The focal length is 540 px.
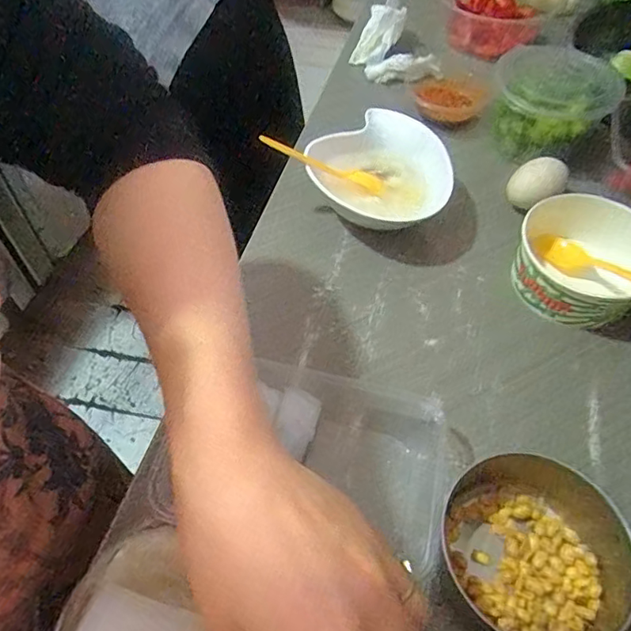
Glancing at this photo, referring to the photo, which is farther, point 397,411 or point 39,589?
point 397,411

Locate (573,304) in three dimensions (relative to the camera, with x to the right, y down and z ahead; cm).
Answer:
(19.1, -0.8, 41.0)

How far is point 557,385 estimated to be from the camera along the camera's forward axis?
0.40 meters

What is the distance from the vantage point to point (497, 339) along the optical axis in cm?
42.2

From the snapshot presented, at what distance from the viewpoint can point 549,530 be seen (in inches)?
13.19

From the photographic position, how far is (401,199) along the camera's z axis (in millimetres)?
475

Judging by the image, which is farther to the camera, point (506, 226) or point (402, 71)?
point (402, 71)

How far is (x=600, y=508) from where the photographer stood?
30.3 cm

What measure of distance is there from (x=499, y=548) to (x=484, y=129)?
0.39m

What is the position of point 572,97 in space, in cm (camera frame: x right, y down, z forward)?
(22.3, -19.0, 48.0)

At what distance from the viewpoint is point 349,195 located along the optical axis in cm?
46.7

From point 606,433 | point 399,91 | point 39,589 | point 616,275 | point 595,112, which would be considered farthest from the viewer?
point 399,91

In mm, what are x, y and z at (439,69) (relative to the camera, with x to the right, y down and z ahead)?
(134, -269, 594)

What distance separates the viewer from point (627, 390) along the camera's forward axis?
396mm

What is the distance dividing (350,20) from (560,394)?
2055 millimetres

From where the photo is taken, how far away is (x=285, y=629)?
0.627 ft

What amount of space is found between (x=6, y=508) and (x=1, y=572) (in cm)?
3.3

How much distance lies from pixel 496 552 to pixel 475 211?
11.68 inches

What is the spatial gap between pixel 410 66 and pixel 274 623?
1.829 ft

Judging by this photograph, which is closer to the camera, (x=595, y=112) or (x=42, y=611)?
(x=42, y=611)

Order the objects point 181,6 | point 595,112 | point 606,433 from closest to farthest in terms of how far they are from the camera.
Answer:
point 606,433
point 595,112
point 181,6

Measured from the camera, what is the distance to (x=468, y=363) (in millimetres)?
408

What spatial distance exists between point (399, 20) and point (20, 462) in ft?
1.89
